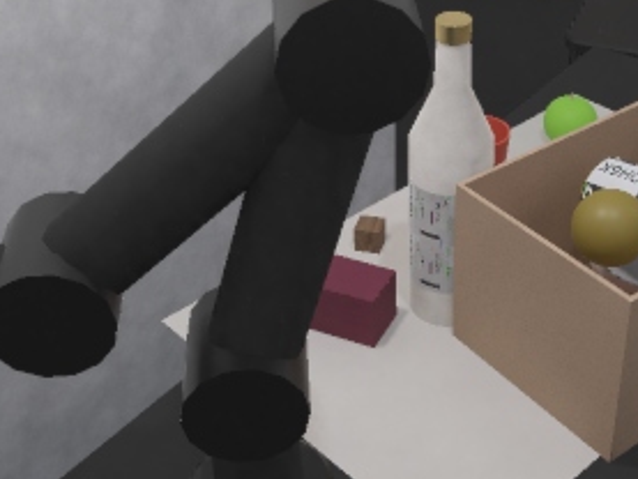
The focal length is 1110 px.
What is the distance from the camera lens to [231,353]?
74.4 cm

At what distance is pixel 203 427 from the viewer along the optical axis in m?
0.758

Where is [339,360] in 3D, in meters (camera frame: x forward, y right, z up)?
(1.019, 0.019, -0.110)

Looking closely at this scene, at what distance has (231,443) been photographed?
76.9 centimetres

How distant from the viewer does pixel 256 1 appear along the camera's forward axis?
4.784 ft

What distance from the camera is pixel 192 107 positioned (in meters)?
0.667

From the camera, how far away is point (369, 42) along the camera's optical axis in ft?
1.950

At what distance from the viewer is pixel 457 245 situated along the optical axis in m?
0.971

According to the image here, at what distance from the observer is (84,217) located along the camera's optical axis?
2.338ft

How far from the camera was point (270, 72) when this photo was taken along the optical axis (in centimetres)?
63.2
